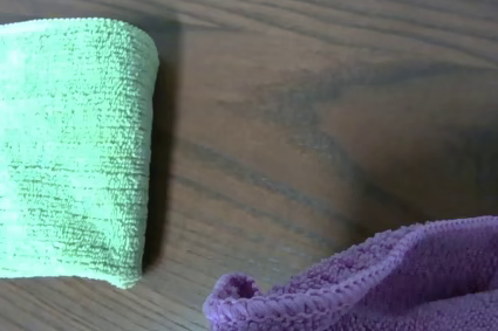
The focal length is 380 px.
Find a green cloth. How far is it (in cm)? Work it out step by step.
Position in the image: (28, 200)
Edge pixels: (5, 277), (25, 22)
Size in the image = √((25 − 5)² + (277 − 22)²) = 256 px
True size ≈ 13.1 cm
Distance = focal length × true size / size in the image = 380 × 13.1 / 256 = 19.4 cm
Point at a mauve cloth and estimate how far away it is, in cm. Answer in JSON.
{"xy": [448, 321], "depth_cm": 14.3}
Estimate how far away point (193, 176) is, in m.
0.20
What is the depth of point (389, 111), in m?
0.17
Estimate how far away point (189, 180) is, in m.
0.20
